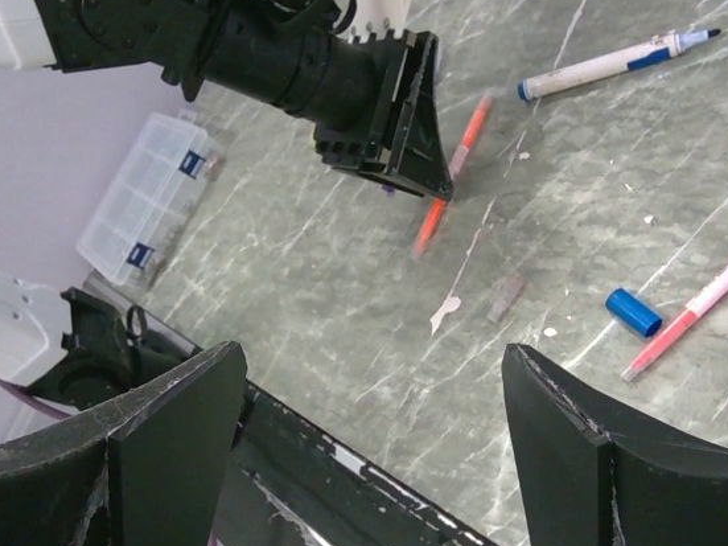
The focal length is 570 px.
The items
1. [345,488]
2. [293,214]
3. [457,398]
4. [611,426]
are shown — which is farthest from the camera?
[293,214]

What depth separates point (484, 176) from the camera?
17.56 inches

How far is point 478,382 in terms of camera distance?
0.384m

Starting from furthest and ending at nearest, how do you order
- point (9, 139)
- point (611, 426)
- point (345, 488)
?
1. point (9, 139)
2. point (345, 488)
3. point (611, 426)

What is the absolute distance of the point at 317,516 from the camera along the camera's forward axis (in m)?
0.421

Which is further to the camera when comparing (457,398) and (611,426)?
(457,398)

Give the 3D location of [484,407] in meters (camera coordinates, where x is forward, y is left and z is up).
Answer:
(0.375, -0.080, -0.090)

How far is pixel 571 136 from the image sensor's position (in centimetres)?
41.1

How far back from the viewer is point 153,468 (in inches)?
3.82

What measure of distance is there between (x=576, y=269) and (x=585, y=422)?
11.97 inches

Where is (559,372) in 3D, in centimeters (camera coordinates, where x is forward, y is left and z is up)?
(11.5, -4.0, -2.0)

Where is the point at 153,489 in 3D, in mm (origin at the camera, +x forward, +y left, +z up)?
(97, 35, -36)

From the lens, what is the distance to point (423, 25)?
55.8cm

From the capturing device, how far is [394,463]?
400mm

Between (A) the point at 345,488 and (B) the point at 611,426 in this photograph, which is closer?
(B) the point at 611,426

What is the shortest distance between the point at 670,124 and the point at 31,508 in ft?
1.333

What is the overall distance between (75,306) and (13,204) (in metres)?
0.305

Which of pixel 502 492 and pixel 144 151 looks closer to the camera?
pixel 502 492

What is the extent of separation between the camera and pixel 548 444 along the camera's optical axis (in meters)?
0.103

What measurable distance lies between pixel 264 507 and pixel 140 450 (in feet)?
1.292

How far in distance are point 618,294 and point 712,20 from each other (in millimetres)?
208

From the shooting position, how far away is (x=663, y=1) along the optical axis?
406mm

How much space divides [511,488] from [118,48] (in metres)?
0.328
